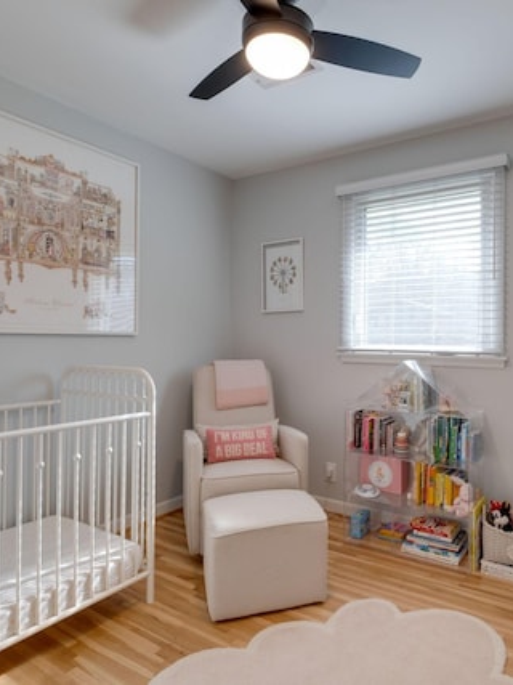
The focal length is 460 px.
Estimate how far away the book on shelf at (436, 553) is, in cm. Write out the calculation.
Edge pixels: (399, 549), (463, 558)
Physical size ~ 34.6 cm
Size in the image = sqrt((463 - 399)**2 + (558 - 549)**2) = 65 px
Depth = focal length * physical size / size in the image = 460 * 34.6 / 65 = 244.9 cm
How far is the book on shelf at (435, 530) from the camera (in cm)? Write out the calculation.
Edge pixels: (410, 523), (461, 532)
Physical size ~ 29.3 cm
Size in the image = sqrt((461 - 410)**2 + (532 - 523)**2) = 52 px
Depth = focal length * physical size / size in the image = 460 * 29.3 / 52 = 259.2 cm
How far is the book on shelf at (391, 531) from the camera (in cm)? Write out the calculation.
Edge pixels: (377, 530), (407, 533)
Physical size ~ 18.0 cm
Size in the image = sqrt((407 - 377)**2 + (533 - 530)**2) = 30 px
Depth = focal length * physical size / size in the image = 460 * 18.0 / 30 = 276.0 cm
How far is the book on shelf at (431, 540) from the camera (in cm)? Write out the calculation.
Edge pixels: (403, 541), (466, 541)
Physical size ~ 34.2 cm
Size in the image = 466 - 403 = 63 px
Depth = focal length * physical size / size in the image = 460 * 34.2 / 63 = 249.7 cm
